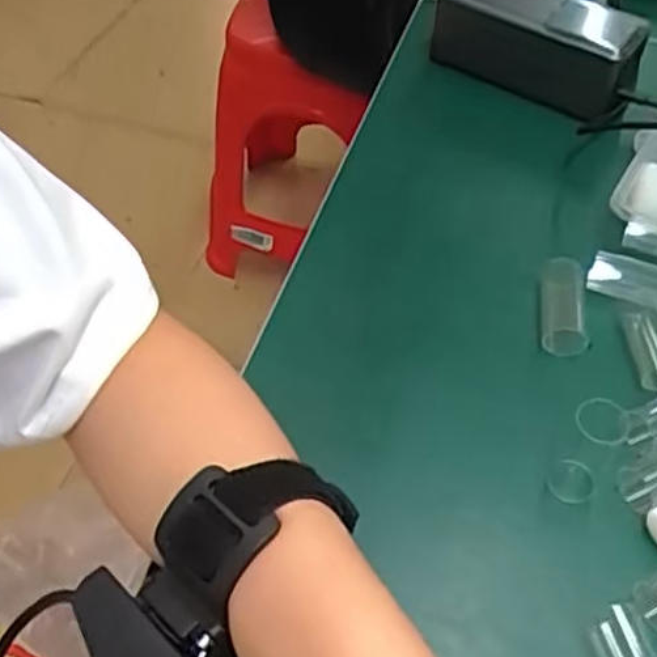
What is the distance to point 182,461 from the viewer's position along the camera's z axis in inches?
12.52

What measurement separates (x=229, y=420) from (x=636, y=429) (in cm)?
18.3

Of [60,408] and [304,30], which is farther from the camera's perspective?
[304,30]

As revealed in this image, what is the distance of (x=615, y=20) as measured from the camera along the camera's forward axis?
515 millimetres

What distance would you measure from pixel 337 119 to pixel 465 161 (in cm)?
66.9

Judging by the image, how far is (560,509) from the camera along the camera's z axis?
35.7cm

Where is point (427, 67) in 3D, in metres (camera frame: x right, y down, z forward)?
(0.068, -0.179, 0.566)

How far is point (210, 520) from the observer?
0.860 feet

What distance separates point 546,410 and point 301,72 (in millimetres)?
837

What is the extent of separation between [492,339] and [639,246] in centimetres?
10.9

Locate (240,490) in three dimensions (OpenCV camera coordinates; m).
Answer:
(-0.029, 0.052, 0.268)

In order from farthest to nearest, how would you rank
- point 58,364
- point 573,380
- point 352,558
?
point 573,380 → point 58,364 → point 352,558

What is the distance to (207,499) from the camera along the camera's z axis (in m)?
0.266

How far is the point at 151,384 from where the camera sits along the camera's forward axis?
1.059 feet

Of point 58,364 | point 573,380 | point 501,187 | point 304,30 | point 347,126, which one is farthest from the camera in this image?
point 347,126

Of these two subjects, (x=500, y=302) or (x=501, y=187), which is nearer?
(x=500, y=302)

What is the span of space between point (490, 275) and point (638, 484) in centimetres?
13.8

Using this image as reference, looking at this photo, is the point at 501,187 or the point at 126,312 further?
the point at 501,187

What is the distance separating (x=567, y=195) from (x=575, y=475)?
0.612 ft

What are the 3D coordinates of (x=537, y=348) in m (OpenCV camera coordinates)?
(0.104, 0.010, 0.412)

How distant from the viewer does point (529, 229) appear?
0.465m

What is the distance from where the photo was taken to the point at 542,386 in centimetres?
40.1

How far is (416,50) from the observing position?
0.568 m
